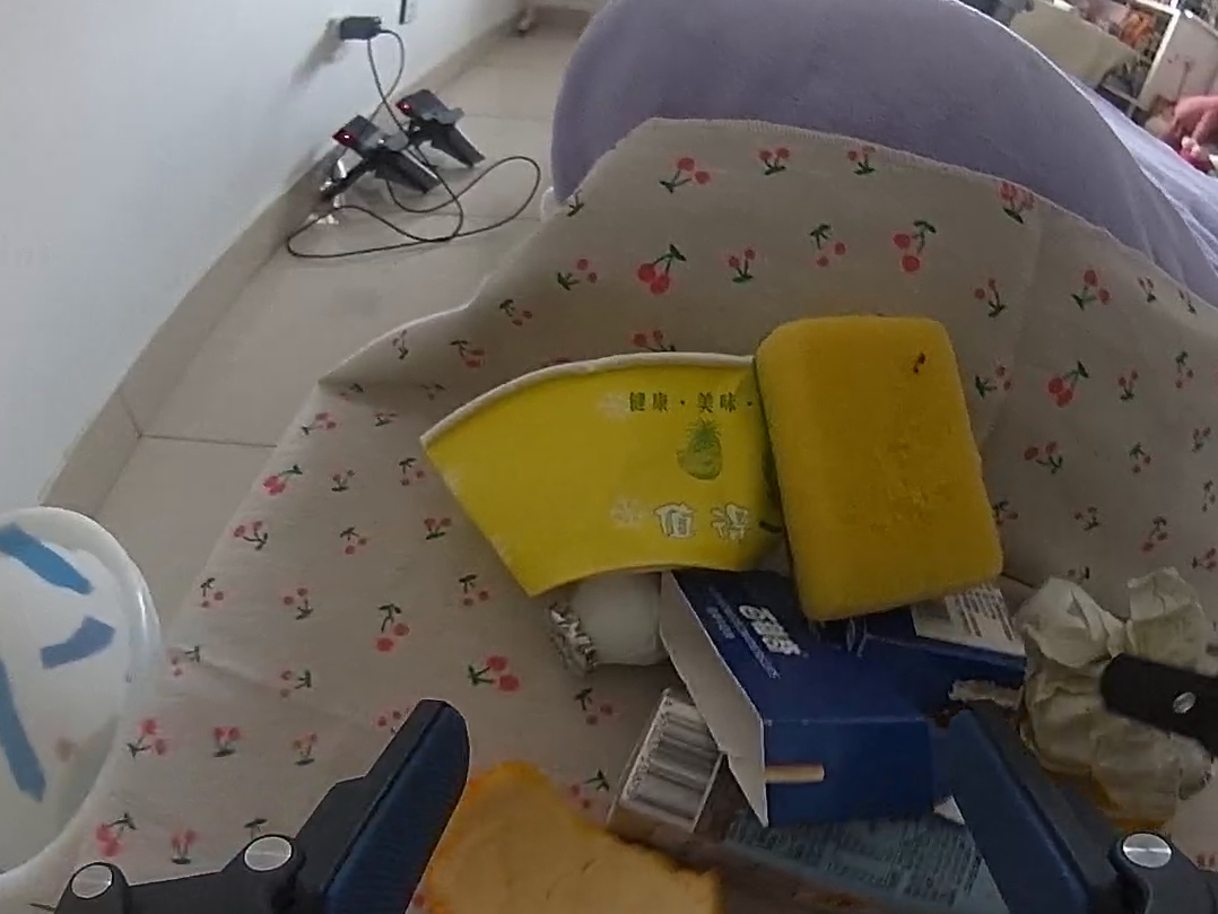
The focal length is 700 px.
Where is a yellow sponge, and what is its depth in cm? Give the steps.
Location: (872, 462)
Opposite edges: (851, 315), (905, 605)
Size in pixels = sqrt((905 - 851)^2 + (605 - 315)^2) = 295 px
Physical size: about 8.3 cm
Distance = focal length * physical size / size in pixels = 700 * 8.3 / 295 = 19.7 cm
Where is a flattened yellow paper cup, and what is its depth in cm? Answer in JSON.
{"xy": [597, 473], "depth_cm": 20.1}
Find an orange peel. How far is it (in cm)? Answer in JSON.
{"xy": [574, 903], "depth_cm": 16.2}
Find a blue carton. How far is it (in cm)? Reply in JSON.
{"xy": [799, 699], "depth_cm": 15.1}
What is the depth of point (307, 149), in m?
0.89
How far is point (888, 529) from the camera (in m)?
0.19
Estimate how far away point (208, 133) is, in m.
0.60
